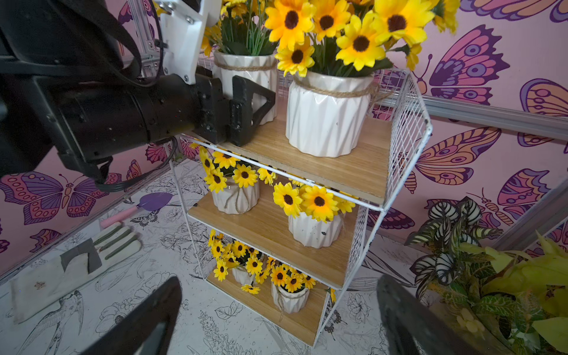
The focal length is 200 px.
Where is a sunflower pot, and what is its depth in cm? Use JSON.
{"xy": [328, 101], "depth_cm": 19.3}
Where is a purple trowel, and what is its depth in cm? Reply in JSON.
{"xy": [152, 201], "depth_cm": 69.6}
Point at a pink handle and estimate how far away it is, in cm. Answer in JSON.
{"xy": [123, 215], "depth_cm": 65.0}
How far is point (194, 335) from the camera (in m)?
0.435
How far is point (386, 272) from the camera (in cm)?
56.1
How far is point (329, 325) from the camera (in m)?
0.460
